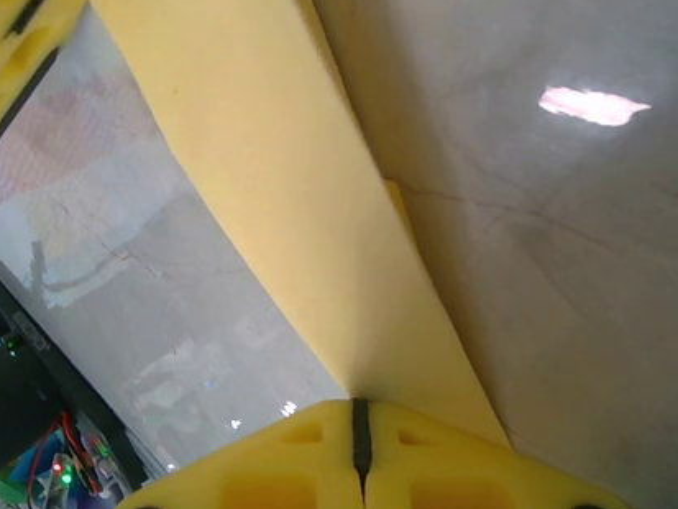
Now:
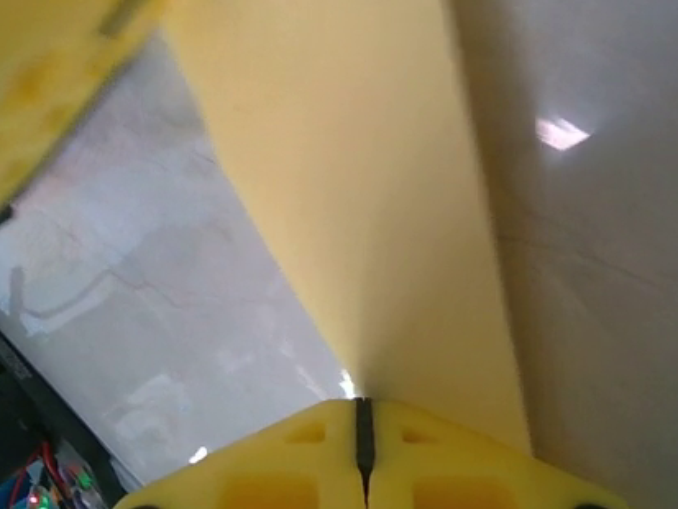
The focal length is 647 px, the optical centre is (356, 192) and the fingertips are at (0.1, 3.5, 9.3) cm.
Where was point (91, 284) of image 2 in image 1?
[101, 262]
